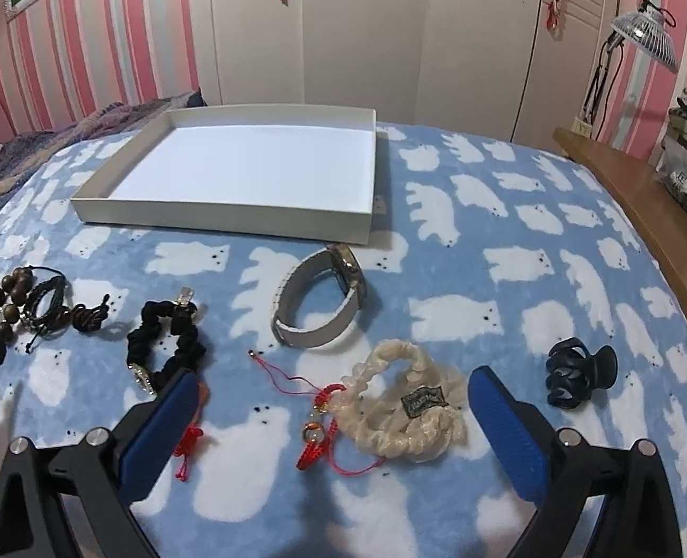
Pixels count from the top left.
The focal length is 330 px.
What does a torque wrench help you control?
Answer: It helps you control how tightly a bolt or nut is turned.
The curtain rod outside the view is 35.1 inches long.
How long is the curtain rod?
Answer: 35.1 inches
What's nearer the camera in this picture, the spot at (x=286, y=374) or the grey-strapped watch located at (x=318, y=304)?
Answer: The spot at (x=286, y=374).
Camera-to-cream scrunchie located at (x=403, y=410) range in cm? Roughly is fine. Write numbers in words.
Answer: Eighteen centimetres.
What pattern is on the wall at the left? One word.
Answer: Stripes
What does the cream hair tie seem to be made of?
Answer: It seems to be made of soft, gathered fabric.
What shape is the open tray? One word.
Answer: Rectangular
